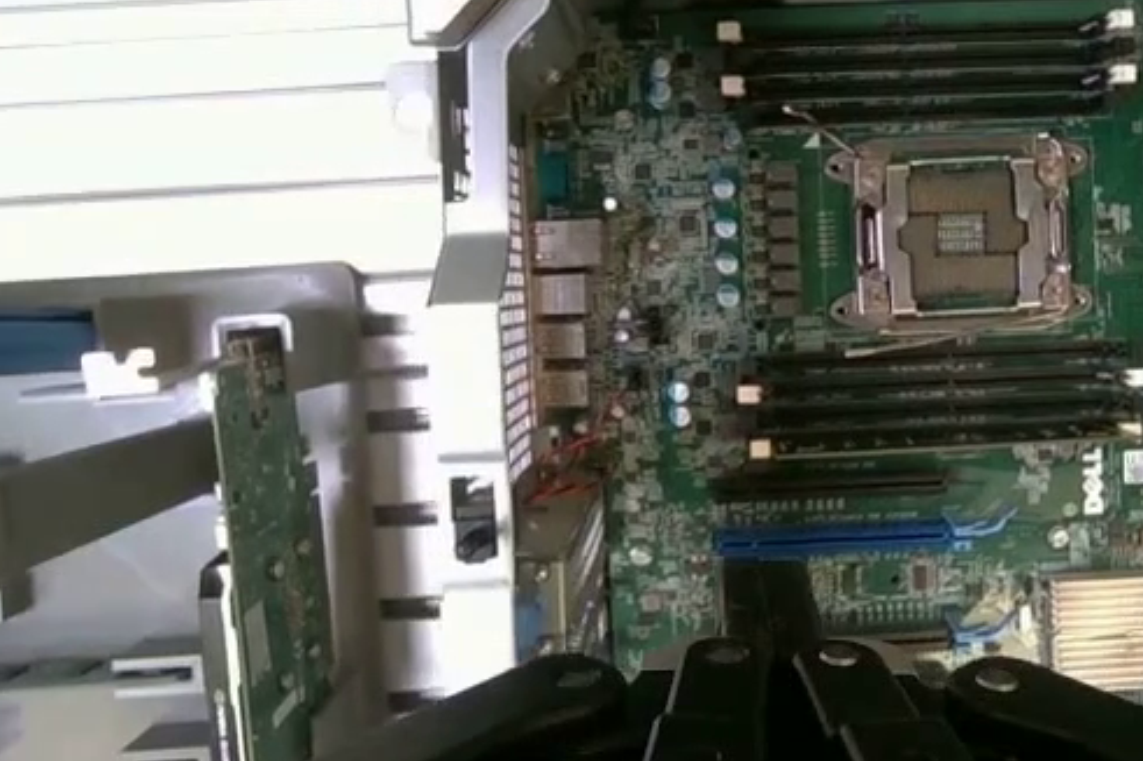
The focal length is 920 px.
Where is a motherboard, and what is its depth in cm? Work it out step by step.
Position in the image: (925, 301)
Opposite edges: (922, 5), (928, 662)
Size in pixels = √((928 - 922)² + (662 - 5)²) = 657 px
Actual size ≈ 25.5 cm
Distance = focal length · actual size / size in pixels = 920 · 25.5 / 657 = 35.7 cm
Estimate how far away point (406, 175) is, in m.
0.38
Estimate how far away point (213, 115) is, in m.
0.38
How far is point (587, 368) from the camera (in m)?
0.35
